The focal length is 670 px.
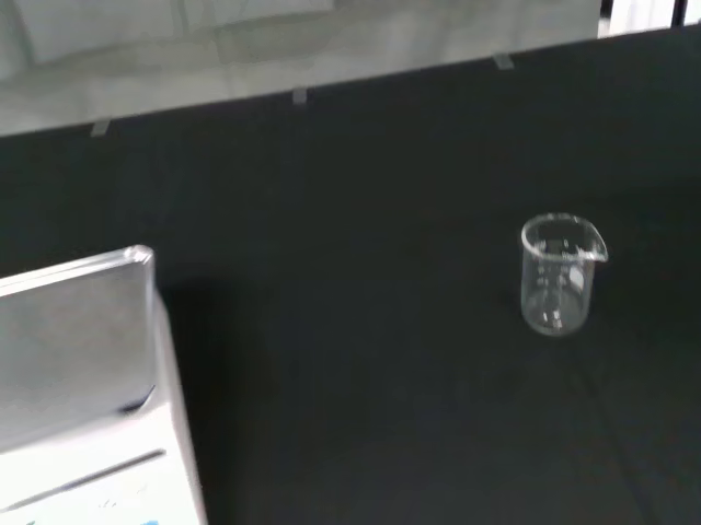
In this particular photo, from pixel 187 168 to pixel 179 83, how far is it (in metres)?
0.419

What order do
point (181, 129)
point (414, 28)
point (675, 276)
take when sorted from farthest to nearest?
point (414, 28) → point (181, 129) → point (675, 276)

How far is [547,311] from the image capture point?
502 millimetres

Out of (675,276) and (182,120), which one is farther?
(182,120)

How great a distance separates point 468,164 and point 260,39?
548mm

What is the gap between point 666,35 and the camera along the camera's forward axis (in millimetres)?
869

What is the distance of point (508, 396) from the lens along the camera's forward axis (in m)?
0.475

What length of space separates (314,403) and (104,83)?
824 millimetres

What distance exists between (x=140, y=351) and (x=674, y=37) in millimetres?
766

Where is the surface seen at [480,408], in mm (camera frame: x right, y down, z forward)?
(89, 102, 470)

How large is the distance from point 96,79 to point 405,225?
0.708 meters

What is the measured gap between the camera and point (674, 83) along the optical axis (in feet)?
2.548

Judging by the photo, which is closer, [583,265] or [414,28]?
[583,265]

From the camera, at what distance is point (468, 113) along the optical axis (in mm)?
784

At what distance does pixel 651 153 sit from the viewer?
0.678 meters

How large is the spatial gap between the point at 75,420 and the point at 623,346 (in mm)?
388

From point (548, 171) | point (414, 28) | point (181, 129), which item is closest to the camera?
point (548, 171)

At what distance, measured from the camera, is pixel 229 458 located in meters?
0.465

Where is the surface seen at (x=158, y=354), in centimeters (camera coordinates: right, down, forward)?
(-13.6, 6.4, 46.9)

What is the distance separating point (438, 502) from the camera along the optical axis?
0.421 metres

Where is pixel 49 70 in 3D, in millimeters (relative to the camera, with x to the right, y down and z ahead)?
(-484, -309, 1078)

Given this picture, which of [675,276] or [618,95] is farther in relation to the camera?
[618,95]

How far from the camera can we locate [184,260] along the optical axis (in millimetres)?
641
